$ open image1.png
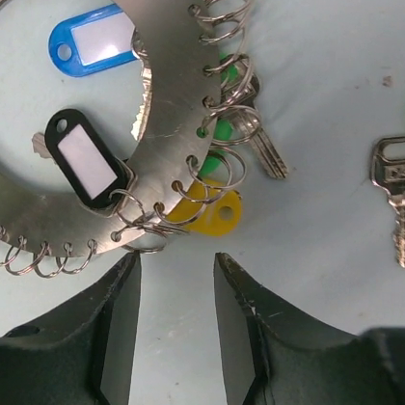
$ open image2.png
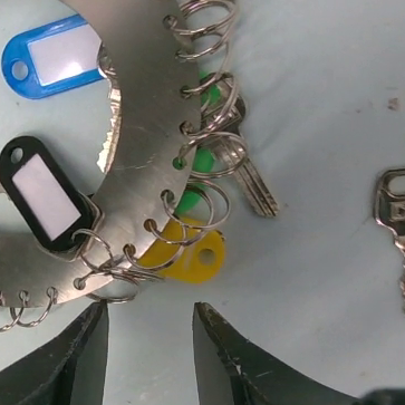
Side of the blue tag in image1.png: left.
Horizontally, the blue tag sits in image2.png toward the left.
